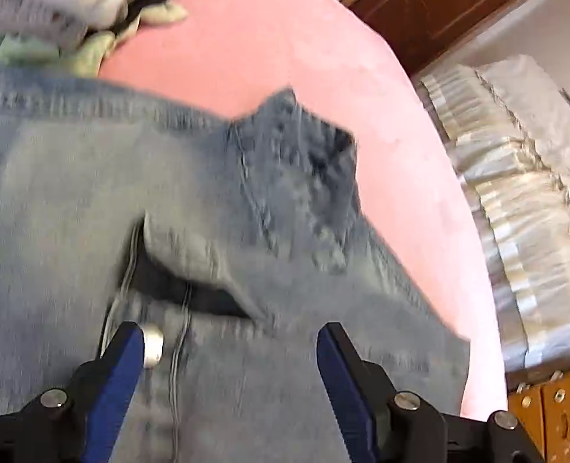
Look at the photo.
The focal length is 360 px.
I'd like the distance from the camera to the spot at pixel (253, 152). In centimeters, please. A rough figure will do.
27
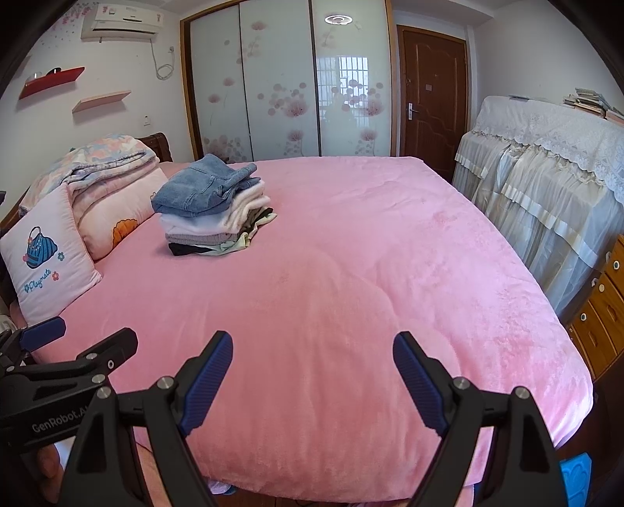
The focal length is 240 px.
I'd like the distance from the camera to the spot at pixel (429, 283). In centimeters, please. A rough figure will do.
48
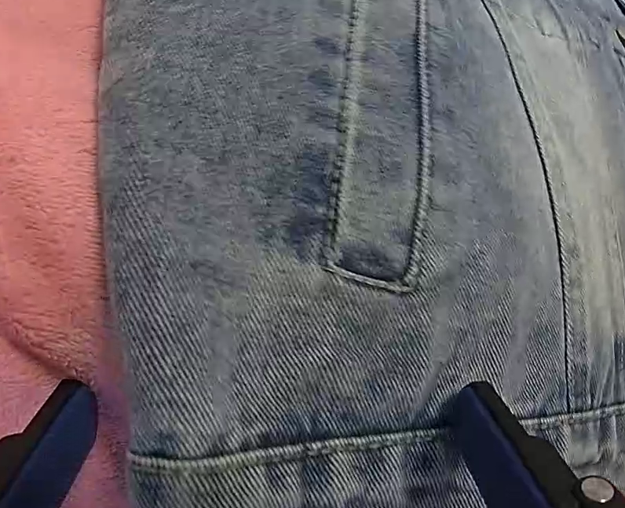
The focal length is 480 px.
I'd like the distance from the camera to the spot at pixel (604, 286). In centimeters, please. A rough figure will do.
16
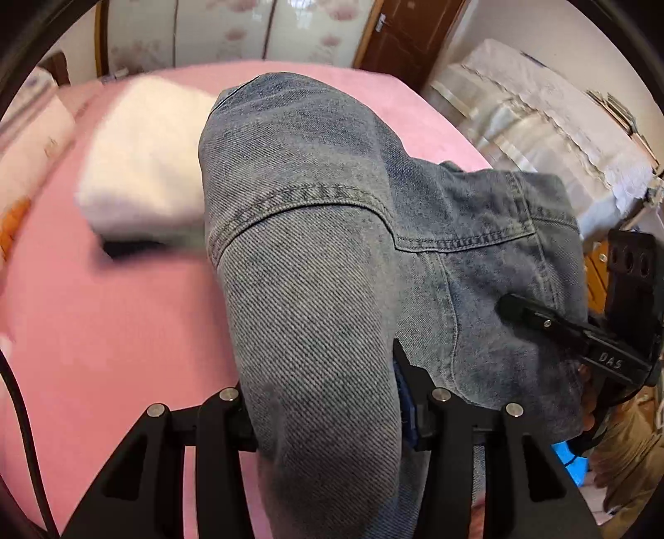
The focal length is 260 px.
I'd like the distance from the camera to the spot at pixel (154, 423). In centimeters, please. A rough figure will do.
5
